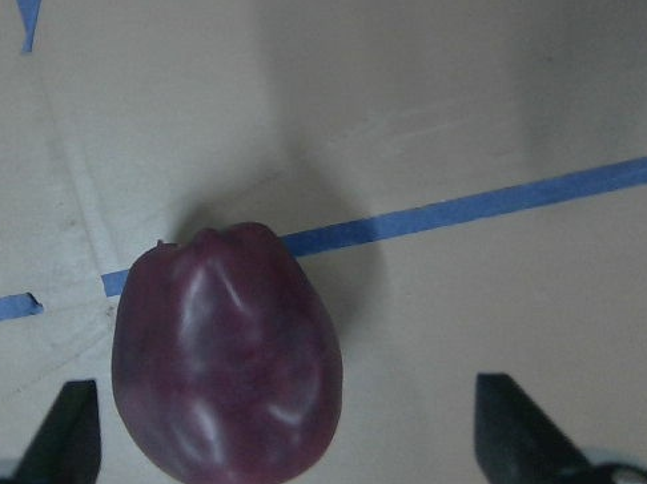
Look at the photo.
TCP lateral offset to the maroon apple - left 0.015 m
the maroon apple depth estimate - 0.199 m
